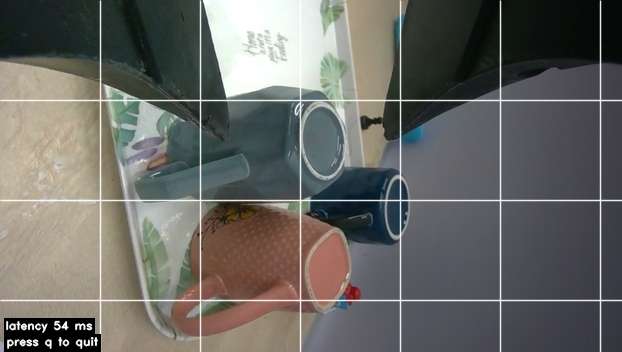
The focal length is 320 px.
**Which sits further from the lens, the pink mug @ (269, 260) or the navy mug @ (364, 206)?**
The navy mug

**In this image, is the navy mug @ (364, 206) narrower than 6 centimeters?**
No

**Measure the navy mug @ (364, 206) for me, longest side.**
11.3 centimeters

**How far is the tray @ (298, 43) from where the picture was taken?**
35.4 centimeters

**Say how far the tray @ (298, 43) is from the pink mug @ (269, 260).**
25.1 centimeters

